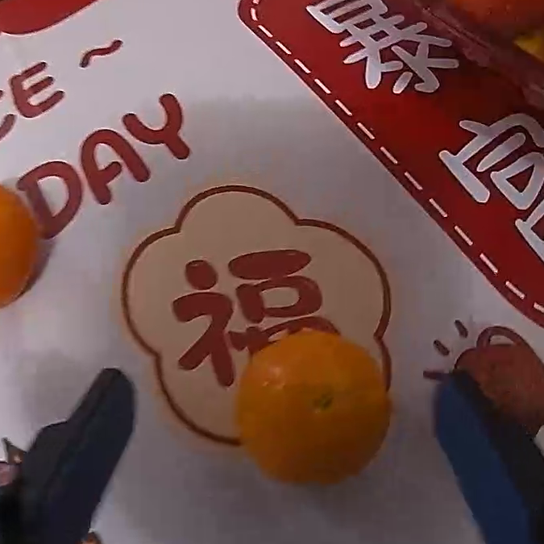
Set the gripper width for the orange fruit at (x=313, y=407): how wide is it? About 1.5 in.
